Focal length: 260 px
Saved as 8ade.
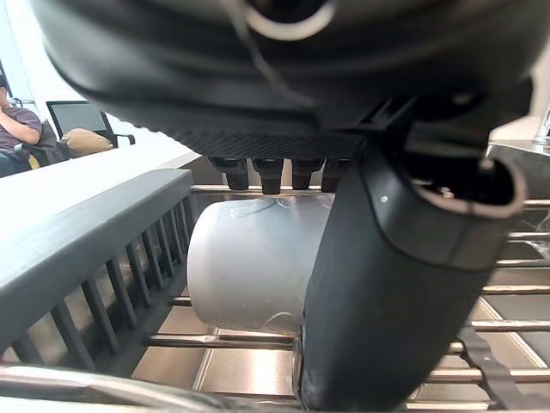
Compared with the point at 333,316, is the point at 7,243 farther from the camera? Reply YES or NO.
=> YES
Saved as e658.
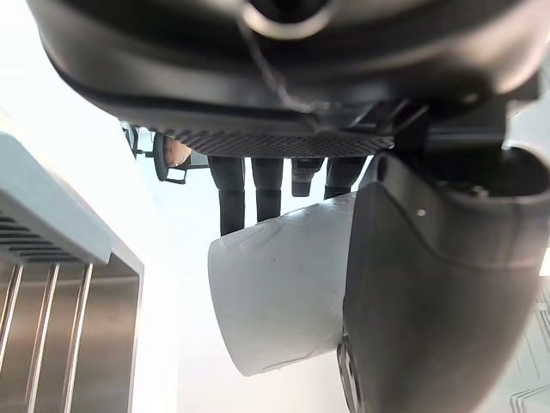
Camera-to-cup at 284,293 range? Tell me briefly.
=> 0.097 m.
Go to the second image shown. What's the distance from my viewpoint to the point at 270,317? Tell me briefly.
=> 0.096 m from the camera.
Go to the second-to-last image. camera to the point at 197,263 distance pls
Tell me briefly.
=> Close to 0.105 m.
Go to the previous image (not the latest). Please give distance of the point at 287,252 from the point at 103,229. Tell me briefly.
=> ~0.077 m
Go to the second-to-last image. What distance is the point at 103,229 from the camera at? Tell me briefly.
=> The depth is 0.107 m.
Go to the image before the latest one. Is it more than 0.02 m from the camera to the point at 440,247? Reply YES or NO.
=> YES
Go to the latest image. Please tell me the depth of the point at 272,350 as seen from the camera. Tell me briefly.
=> 0.095 m, roughly.
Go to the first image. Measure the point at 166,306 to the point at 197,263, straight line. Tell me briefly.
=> Approximately 0.062 m.
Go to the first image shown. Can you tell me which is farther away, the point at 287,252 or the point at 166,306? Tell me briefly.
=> The point at 166,306 is deeper.
